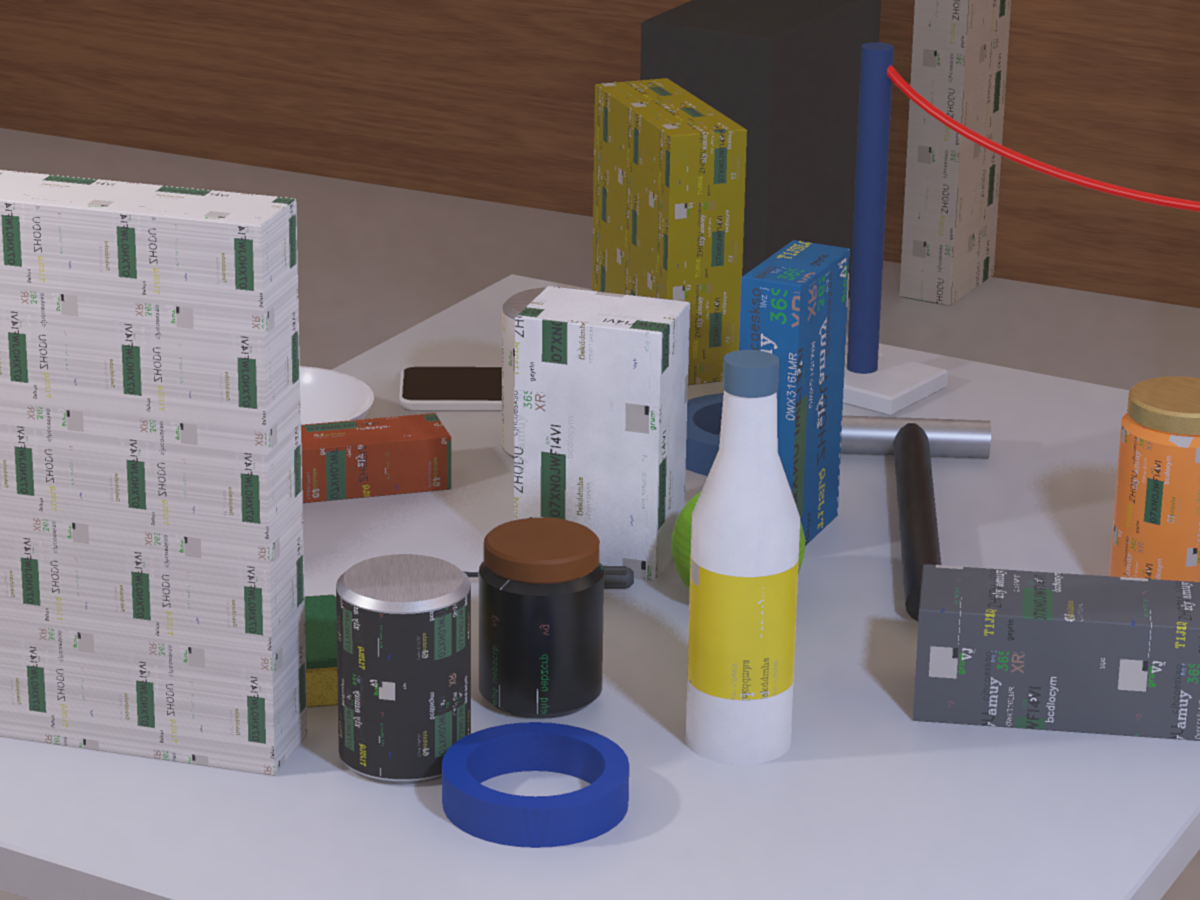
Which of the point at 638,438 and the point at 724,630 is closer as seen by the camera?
the point at 724,630

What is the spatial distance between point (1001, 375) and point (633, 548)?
1.584 ft

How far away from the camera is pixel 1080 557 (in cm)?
204.9

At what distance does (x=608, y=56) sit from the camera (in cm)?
518.4

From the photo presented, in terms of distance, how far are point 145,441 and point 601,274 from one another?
791 millimetres

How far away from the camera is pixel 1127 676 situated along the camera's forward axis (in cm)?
179.3

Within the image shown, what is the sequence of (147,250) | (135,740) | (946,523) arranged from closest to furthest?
(147,250)
(135,740)
(946,523)

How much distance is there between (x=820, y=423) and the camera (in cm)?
204.3

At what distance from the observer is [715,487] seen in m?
1.724

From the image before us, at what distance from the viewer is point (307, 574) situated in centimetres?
200.4

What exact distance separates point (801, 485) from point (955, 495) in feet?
0.530

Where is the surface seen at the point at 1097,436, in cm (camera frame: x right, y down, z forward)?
(35.7, -1.0, 225.5)

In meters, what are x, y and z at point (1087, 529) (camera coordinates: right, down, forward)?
(0.324, 0.053, 2.093)

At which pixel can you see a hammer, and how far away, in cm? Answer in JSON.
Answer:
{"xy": [916, 477], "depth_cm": 210.7}

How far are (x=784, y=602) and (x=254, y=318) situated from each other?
335 mm

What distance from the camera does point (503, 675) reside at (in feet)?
5.928

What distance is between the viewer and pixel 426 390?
2298 millimetres

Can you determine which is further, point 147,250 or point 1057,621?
point 1057,621

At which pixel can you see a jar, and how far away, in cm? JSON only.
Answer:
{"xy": [541, 618], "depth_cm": 178.7}
